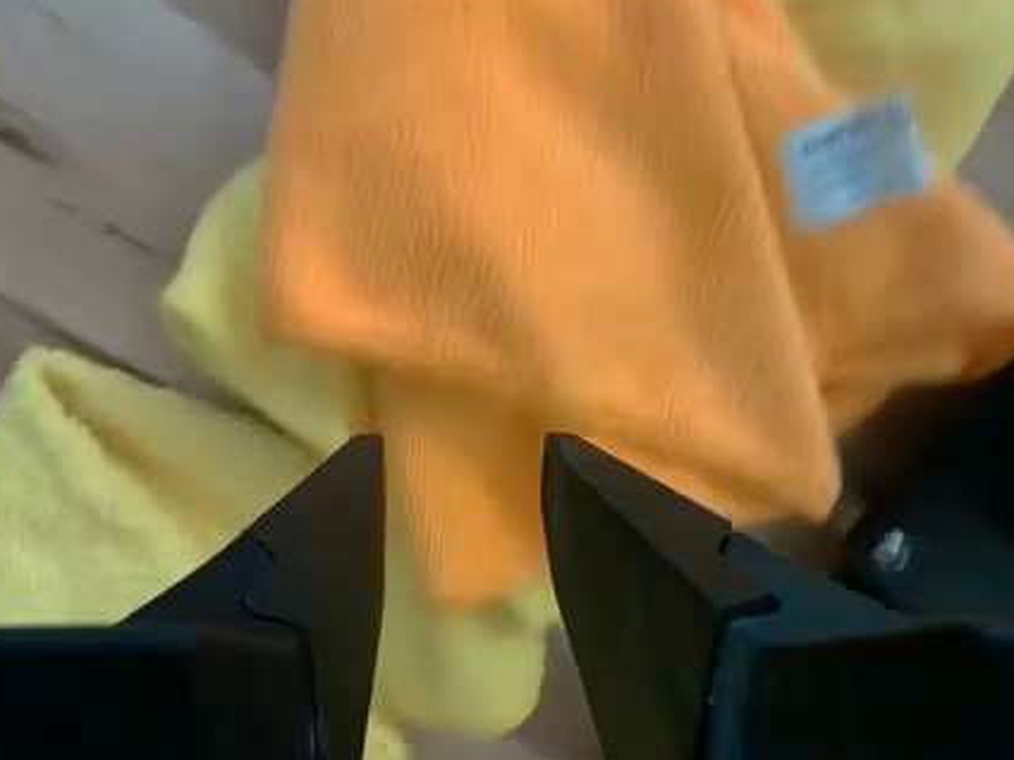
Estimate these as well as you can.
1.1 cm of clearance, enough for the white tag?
No.
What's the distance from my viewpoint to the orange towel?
15.4 cm.
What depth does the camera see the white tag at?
16.5 cm.
